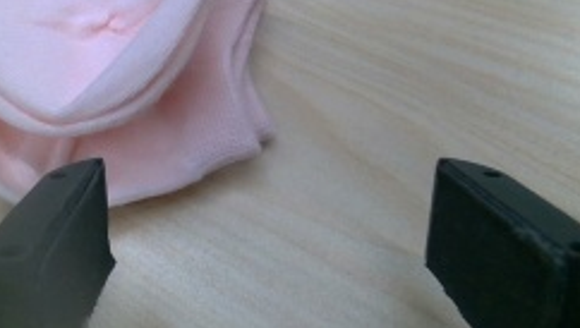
Of the spot at (x=8, y=190) and the sock seen at (x=99, y=41), the camera is closer to the spot at (x=8, y=190).
Along the camera's viewing axis, the spot at (x=305, y=77) is 0.154 metres out.
From the lens, the spot at (x=552, y=281) is about 0.070 metres away.
